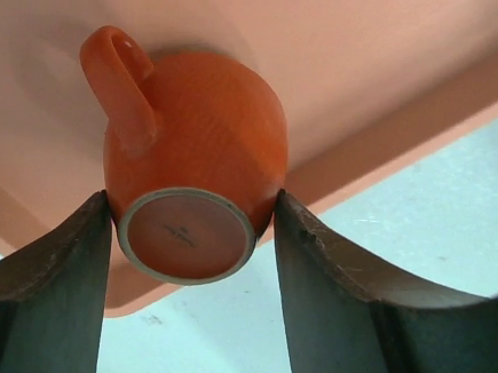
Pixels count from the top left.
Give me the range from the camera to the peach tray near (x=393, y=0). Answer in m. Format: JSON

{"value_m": 0.155}

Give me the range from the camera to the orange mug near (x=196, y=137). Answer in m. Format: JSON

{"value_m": 0.120}

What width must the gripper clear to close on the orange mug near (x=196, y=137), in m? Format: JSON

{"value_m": 0.059}

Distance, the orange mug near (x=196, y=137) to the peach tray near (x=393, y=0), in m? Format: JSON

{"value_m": 0.092}

